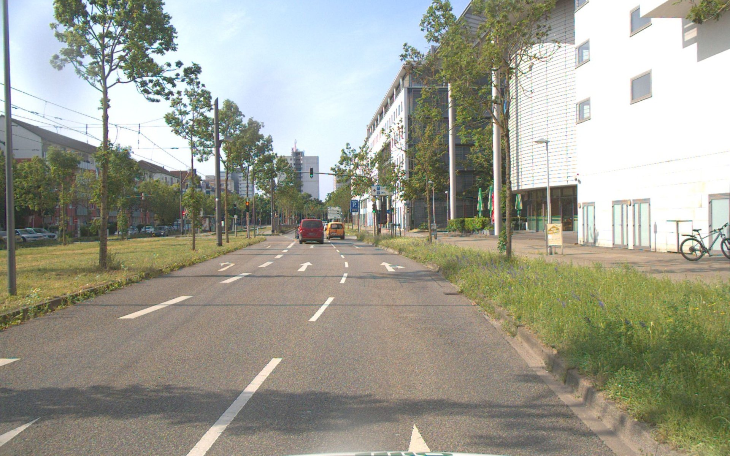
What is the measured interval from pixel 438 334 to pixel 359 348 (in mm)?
1332

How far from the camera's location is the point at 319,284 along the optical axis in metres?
14.5

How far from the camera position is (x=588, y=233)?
3241 centimetres

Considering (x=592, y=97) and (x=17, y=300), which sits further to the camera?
(x=592, y=97)

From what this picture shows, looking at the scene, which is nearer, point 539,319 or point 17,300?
point 539,319

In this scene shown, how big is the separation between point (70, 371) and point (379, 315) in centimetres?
481

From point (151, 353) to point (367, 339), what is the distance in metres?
2.59

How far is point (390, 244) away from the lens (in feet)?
118

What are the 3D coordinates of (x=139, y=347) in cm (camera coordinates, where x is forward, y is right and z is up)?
(731, -275, -139)

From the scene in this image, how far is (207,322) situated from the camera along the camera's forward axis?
913cm

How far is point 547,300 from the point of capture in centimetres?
858

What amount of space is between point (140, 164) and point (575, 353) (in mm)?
54433

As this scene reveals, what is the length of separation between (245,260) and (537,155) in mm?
29328

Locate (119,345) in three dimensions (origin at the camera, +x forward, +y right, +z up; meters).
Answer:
(7.43, -3.04, -1.39)

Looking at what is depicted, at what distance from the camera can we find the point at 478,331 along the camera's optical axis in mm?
8508

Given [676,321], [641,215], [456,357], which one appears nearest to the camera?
[676,321]

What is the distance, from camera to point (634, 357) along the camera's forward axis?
533 cm

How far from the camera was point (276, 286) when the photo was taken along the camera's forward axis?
13999mm

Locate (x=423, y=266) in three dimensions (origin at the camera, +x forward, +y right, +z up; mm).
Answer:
(20546, 1763, -1333)

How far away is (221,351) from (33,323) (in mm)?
3799

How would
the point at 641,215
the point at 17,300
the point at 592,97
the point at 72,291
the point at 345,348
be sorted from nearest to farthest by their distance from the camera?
the point at 345,348, the point at 17,300, the point at 72,291, the point at 641,215, the point at 592,97

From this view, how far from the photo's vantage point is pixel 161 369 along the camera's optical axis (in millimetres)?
6253

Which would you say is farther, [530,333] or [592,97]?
[592,97]
